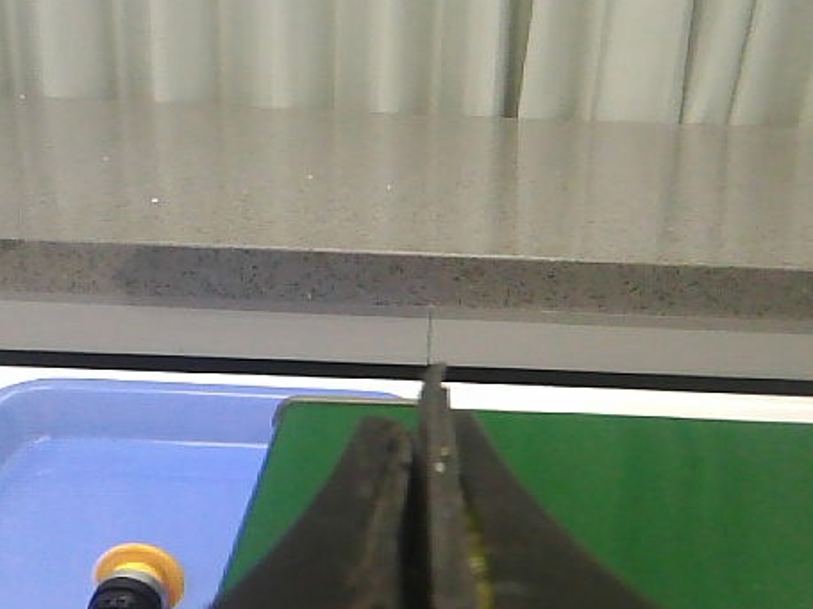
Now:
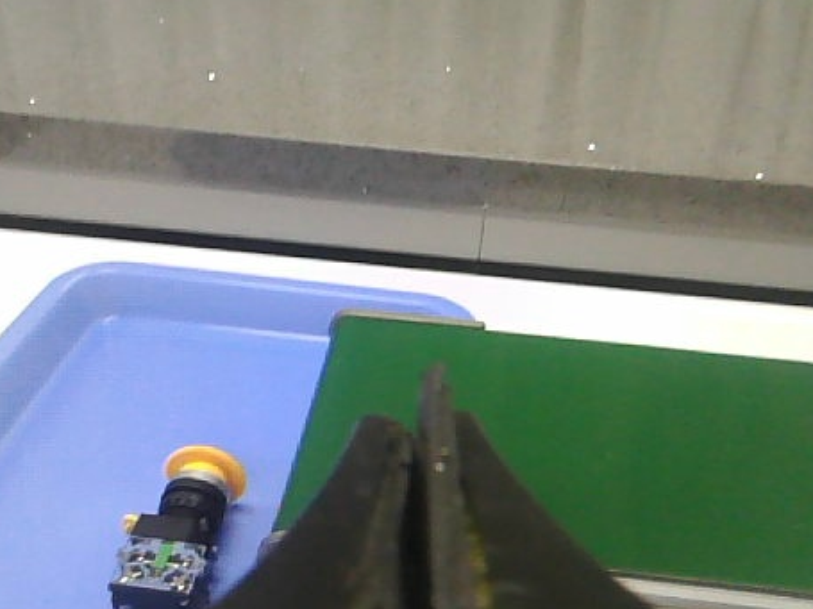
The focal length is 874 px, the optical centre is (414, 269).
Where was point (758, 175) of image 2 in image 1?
[694, 260]
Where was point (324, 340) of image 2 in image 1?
[264, 441]
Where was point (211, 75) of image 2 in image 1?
[155, 199]
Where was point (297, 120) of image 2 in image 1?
[239, 232]
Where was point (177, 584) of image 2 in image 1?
out of view
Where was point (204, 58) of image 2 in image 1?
[148, 186]
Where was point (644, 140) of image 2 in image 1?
[581, 237]
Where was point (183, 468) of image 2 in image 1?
[115, 569]
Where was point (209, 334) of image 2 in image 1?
[149, 445]
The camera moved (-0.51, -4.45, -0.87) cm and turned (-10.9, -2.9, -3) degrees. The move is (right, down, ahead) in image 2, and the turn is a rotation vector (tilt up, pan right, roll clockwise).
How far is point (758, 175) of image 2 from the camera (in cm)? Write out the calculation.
Match in image 1: (694, 260)
Lens distortion: small
Corrected for the turn = (694, 260) rotated by (10.9, 2.9, 3) degrees = (754, 106)
Parallax in y = 106 - 175 = -69 px
Pixels from centre = 106 - 269 = -163 px
Depth = (focal length * move down - pixels from centre * move ahead) / parallax = (874 * (-4.45) - (-163) * (-0.87)) / (-69) = (-3889.3 - 141.81) / (-69) = -4031.11 / (-69) = 58.4 cm
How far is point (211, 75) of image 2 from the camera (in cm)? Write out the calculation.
Match in image 1: (155, 199)
Lens distortion: small
Corrected for the turn = (155, 199) rotated by (10.9, 2.9, 3) degrees = (203, 16)
Parallax in y = 16 - 75 = -59 px
Pixels from centre = 16 - 269 = -253 px
Depth = (focal length * move down - pixels from centre * move ahead) / parallax = (874 * (-4.45) - (-253) * (-0.87)) / (-59) = (-3889.3 - 220.11) / (-59) = -4109.41 / (-59) = 69.7 cm
